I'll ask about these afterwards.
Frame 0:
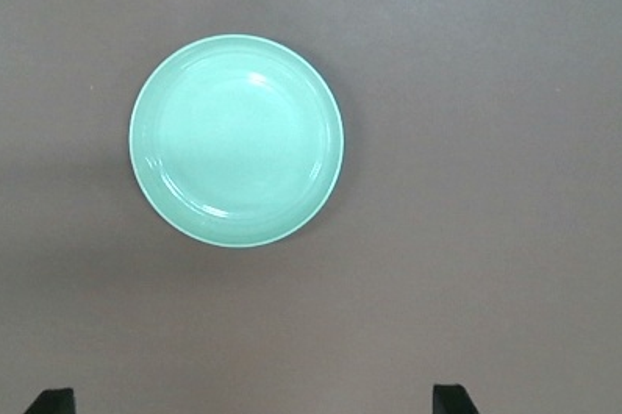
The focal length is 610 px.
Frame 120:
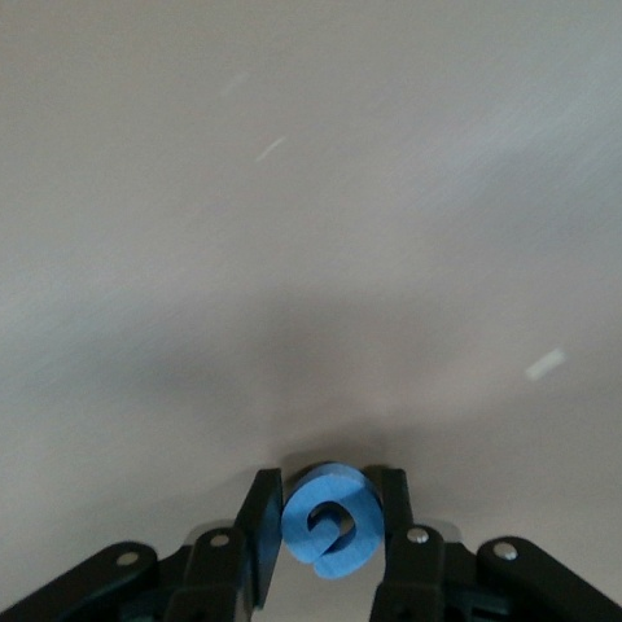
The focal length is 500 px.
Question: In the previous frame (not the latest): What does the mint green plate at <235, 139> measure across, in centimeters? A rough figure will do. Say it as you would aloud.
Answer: twenty centimetres

